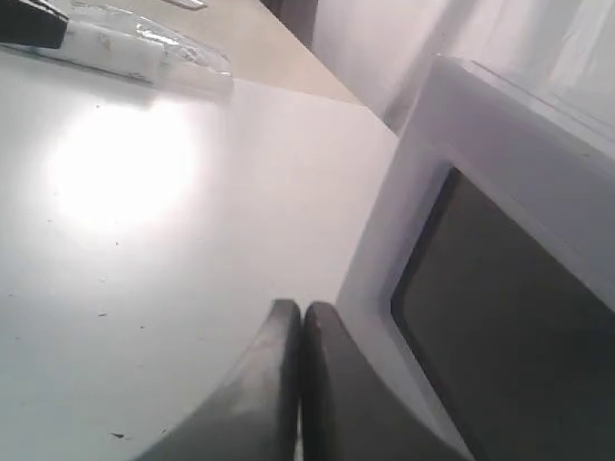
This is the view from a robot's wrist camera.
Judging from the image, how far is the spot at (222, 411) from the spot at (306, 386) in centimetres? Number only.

2.5

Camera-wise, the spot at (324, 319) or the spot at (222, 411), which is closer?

spot at (222, 411)

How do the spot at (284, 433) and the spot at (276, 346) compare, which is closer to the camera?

spot at (284, 433)

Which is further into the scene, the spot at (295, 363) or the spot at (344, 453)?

spot at (295, 363)

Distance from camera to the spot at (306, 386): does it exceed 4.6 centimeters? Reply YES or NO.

YES

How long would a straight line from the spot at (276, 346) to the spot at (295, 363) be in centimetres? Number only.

0.4

